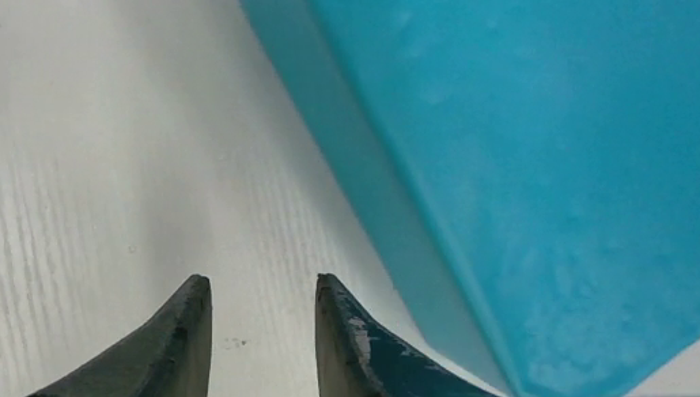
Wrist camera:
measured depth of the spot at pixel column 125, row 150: 19.5 cm
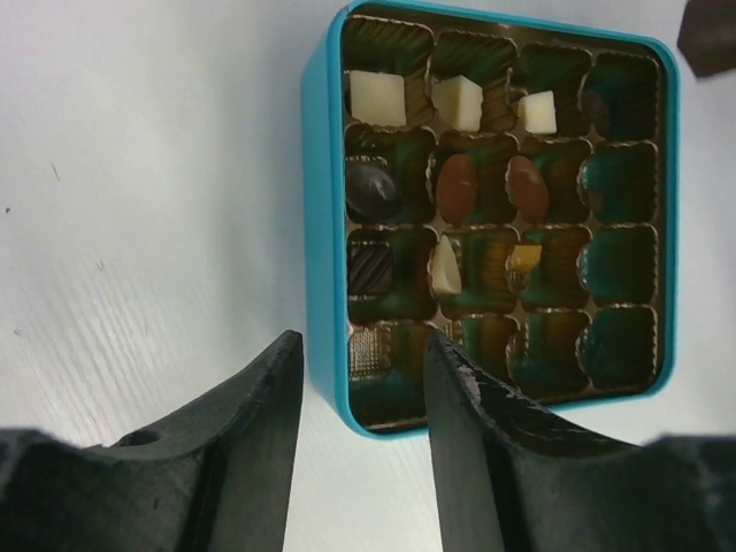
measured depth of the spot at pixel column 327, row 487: 26.0 cm
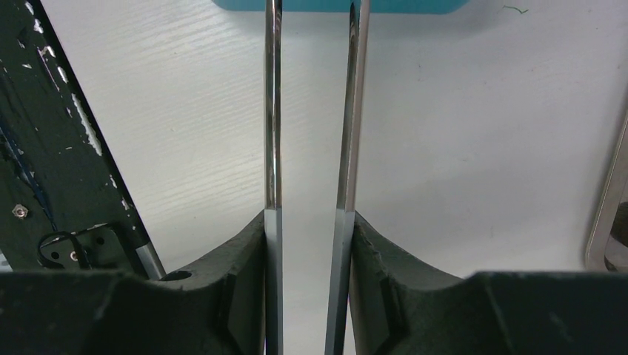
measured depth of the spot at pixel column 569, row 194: 24.0 cm
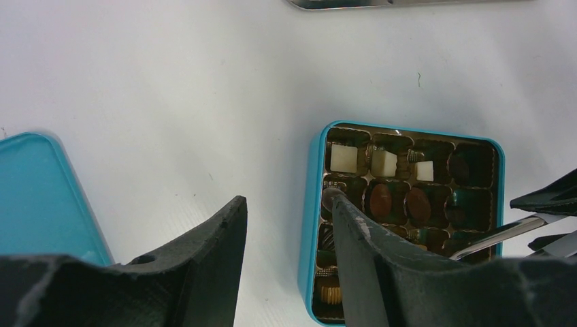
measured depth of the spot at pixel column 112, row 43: 29.9 cm
